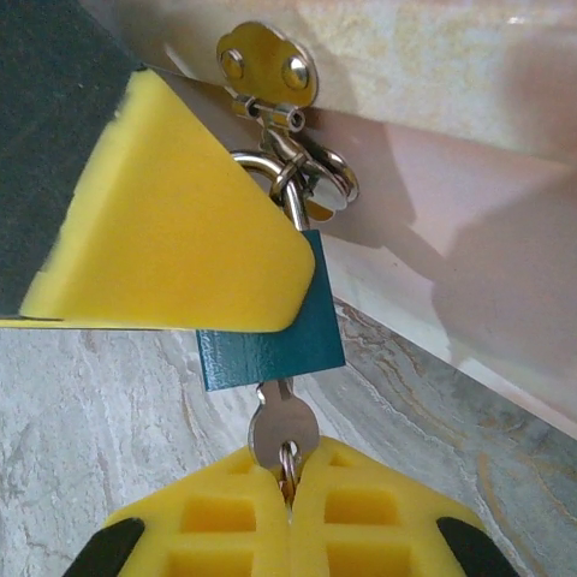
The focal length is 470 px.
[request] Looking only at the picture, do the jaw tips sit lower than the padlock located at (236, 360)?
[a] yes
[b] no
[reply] a
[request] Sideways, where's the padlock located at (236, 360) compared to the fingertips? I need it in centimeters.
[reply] left: 0.9cm
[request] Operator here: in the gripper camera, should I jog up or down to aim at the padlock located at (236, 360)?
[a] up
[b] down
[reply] a
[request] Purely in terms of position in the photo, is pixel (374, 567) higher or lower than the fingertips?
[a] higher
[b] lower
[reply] b
